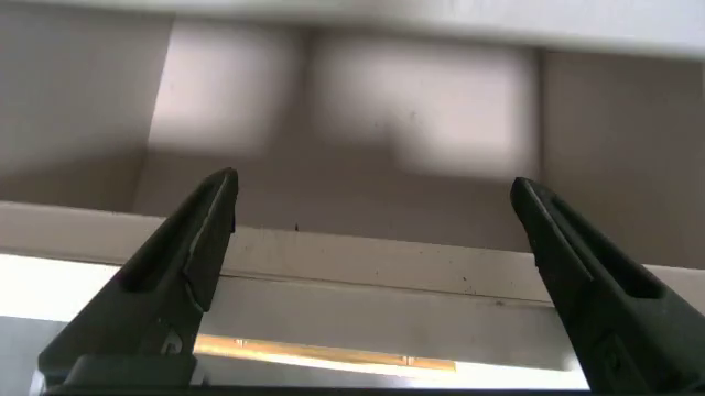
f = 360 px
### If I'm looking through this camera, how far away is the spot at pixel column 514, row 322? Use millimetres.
107 mm

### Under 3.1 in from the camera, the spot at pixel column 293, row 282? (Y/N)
N

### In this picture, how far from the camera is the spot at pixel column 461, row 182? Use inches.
10.3 in

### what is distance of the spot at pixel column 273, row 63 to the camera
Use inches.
11.5 in

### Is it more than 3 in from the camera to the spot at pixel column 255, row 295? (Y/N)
Y

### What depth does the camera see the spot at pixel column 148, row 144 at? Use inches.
11.1 in

